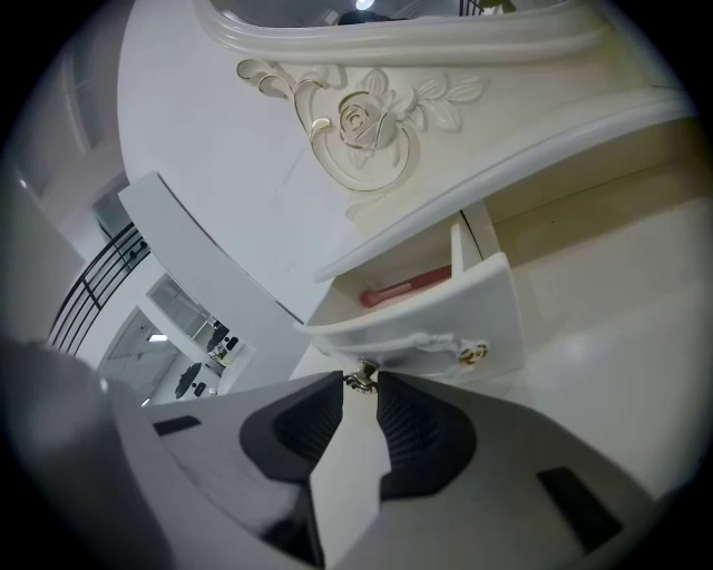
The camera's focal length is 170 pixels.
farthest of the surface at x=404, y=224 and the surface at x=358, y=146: The surface at x=358, y=146
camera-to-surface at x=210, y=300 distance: 60 centimetres
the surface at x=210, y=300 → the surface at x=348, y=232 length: 72 centimetres
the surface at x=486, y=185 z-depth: 6 centimetres
